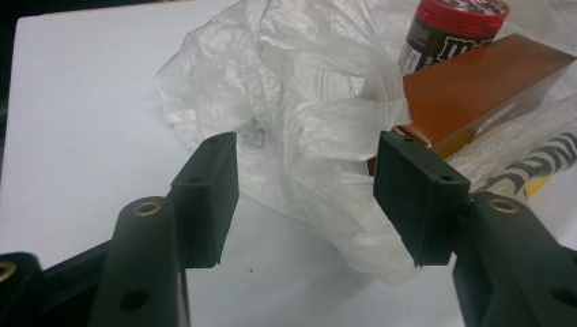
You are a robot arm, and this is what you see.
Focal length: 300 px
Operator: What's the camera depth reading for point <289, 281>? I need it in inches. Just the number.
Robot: 5.7
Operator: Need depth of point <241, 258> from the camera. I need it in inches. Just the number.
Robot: 5.9
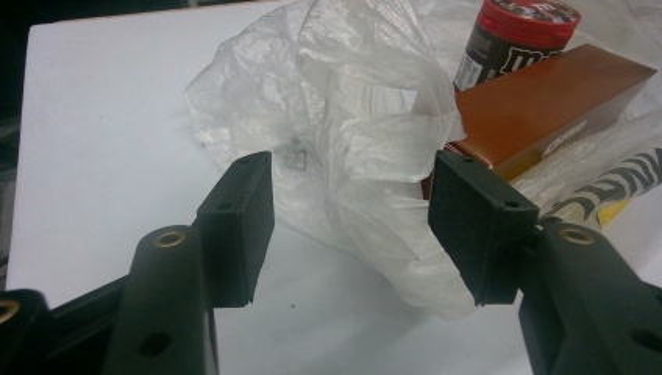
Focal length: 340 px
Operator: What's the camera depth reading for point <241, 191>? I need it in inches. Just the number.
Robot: 3.4
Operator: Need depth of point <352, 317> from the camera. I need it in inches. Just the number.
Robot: 5.9
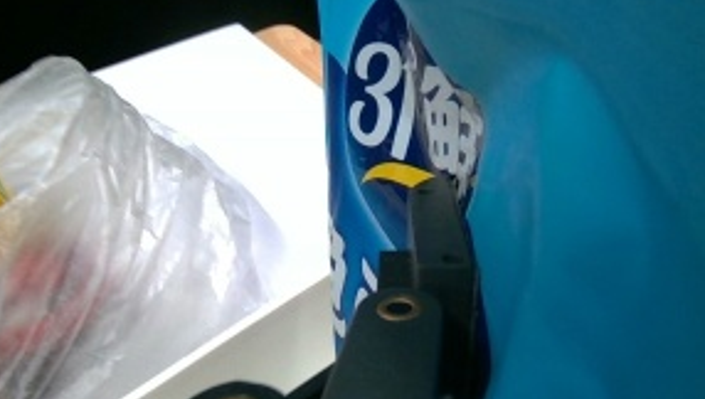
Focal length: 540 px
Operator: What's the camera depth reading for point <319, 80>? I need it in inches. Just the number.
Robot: 22.9
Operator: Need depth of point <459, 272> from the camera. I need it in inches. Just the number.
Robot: 3.2
